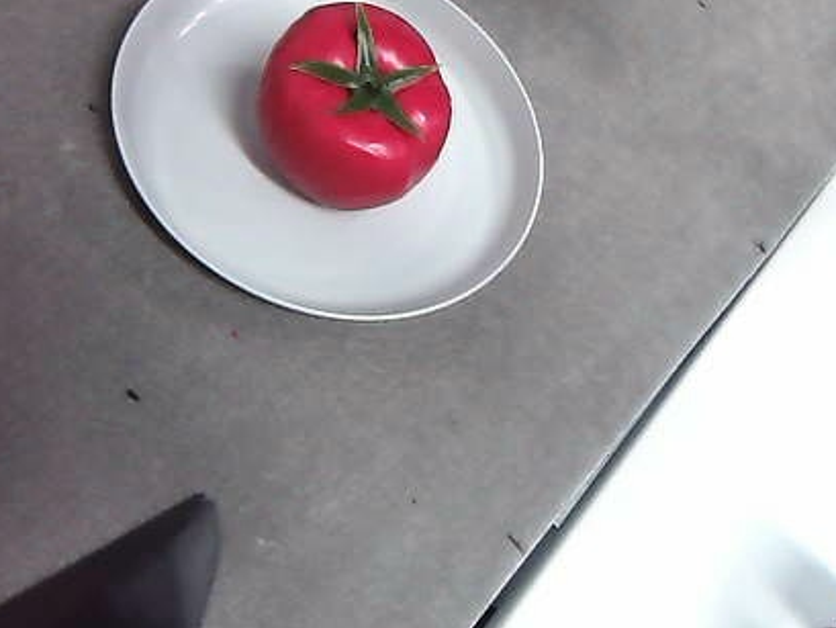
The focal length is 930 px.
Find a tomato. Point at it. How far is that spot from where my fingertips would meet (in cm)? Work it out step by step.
Where the fingertips would meet: pixel (556, 514), depth ≈ 12.3 cm
Tomato: pixel (354, 105), depth ≈ 35.5 cm
Forward = object depth - fingertip depth = 35.5 - 12.3 = 23.2 cm
Right of the fingertips ≈ -7.5 cm
Down from the fingertips ≈ -10.1 cm
Straight-line distance = √(forward² + right² + down²) = √(23.2² + (-7.5)² + (-10.1)²) = 26.4 cm
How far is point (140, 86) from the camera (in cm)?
37.9
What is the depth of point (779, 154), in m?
0.541
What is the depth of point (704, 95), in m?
0.537
